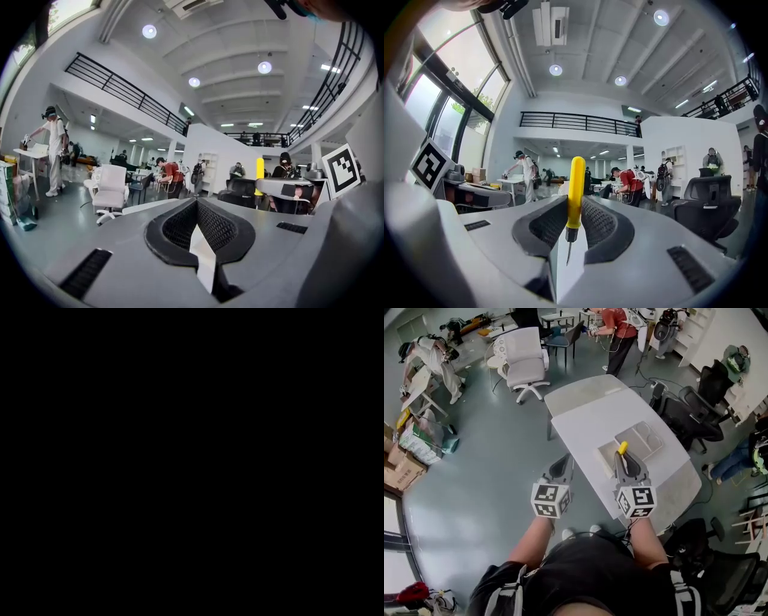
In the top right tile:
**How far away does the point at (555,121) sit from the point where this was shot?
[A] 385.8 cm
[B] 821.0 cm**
A

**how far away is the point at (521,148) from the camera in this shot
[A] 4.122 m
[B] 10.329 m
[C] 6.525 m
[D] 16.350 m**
A

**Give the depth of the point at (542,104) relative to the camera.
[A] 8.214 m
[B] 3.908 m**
B

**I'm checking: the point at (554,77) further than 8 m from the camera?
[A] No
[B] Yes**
A

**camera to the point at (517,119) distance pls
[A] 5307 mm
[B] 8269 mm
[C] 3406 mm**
C

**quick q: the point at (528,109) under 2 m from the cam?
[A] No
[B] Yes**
A

